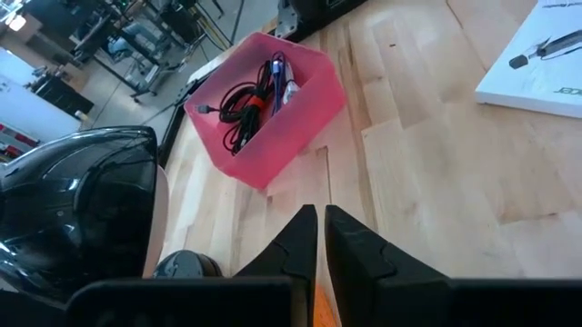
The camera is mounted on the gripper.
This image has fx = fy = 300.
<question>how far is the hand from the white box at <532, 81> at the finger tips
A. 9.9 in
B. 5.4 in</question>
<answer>A</answer>
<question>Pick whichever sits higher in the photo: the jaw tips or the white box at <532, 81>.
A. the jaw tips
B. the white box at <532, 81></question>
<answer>B</answer>
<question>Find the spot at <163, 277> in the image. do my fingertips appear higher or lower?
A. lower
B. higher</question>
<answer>B</answer>
